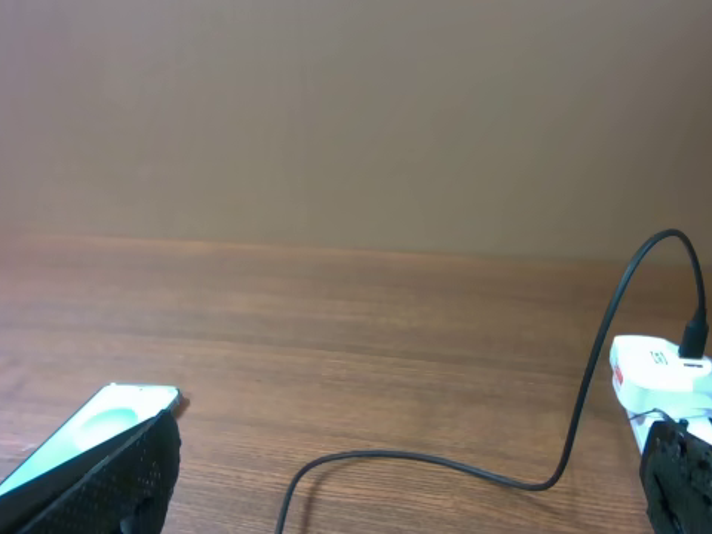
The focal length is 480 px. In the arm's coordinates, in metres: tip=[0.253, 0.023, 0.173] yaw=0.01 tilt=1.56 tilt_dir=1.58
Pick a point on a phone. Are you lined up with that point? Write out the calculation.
Phone: at (122, 405)
Going straight down, the gripper lands: below the image
Error right in the image ≈ -0.223 m
Error up in the image ≈ 0.213 m
Image right, in the arm's axes = (cos(yaw), sin(yaw)) = (cos(0.01), sin(0.01)) = (1.000, 0.010)
Image up, in the arm's axes = (-sin(yaw), cos(yaw)) = (-0.010, 1.000)
Move = error right × image right + error up × image up = -0.223 × (1.000, 0.010) + 0.213 × (-0.010, 1.000) = (-0.225, 0.211) m
New position = tip + move = (0.253, 0.023) + (-0.225, 0.211) = (0.028, 0.234) m
Distance to move = √((-0.225)² + 0.211²) = 0.308 m
Lined up (within 0.02 m)? 0.308 ≥ 0.02, so no
